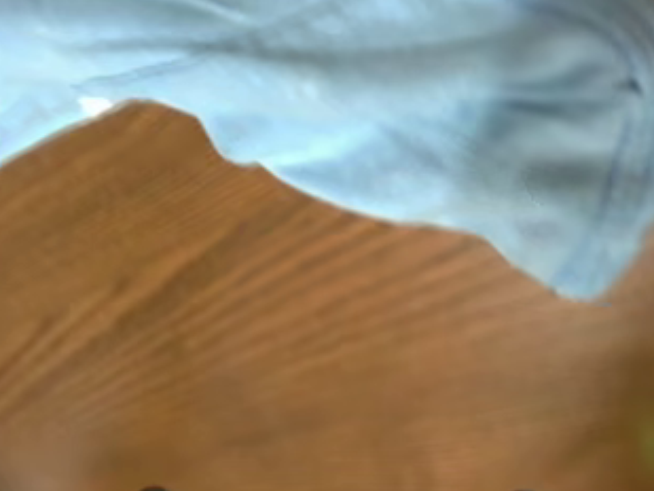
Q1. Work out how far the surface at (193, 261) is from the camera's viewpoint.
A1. About 11.4 in from the camera.

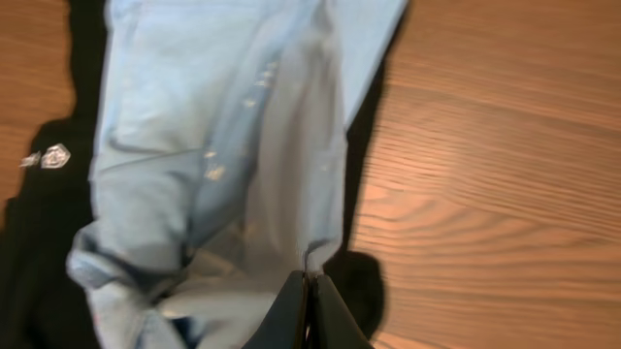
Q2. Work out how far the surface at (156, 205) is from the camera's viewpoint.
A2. About 9.2 in from the camera.

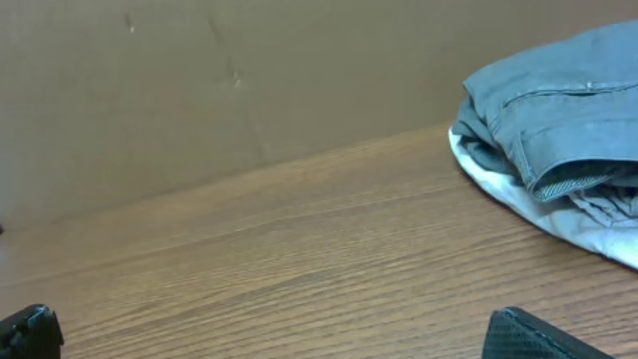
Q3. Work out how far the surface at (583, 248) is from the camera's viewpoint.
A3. About 14.3 in from the camera.

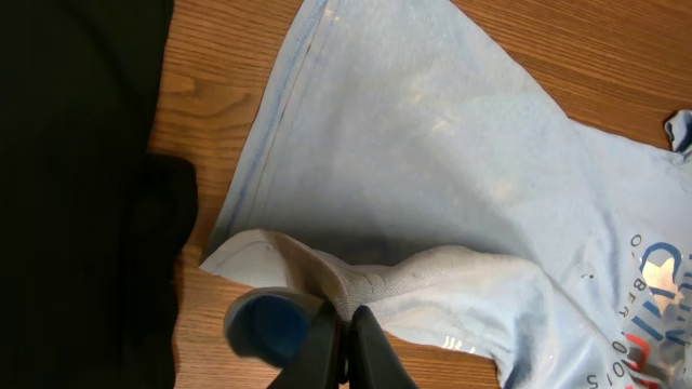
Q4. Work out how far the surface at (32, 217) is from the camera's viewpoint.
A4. About 8.8 in from the camera.

